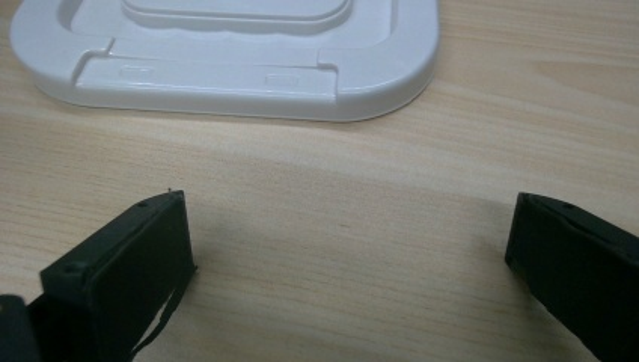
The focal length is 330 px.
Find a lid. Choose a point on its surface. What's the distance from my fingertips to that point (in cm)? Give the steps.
Where the fingertips would meet: at (344, 199), depth ~ 11.2 cm
Lid: at (226, 68), depth ~ 11.8 cm
Ahead = object depth - fingertip depth = 11.8 - 11.2 = 0.6 cm
Right of the fingertips ~ -4.2 cm
Down from the fingertips ~ -4.7 cm
Total distance = sqrt(ahead**2 + right**2 + down**2) = sqrt(0.6**2 + (-4.2)**2 + (-4.7)**2) = 6.3 cm
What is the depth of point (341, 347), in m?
0.087
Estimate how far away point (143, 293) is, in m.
0.064
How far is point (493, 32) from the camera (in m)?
0.142
